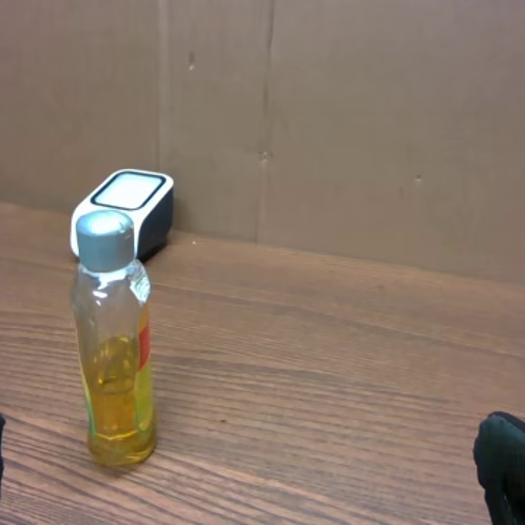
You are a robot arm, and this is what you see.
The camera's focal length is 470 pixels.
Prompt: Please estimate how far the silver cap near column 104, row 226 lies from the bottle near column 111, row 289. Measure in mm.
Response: 36 mm.

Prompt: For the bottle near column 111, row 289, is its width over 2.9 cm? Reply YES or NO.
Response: YES.

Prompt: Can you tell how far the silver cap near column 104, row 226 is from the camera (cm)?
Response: 25.4 cm.

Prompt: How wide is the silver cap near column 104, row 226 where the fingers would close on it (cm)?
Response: 2.9 cm.

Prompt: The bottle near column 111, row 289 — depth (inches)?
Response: 10.4 in.

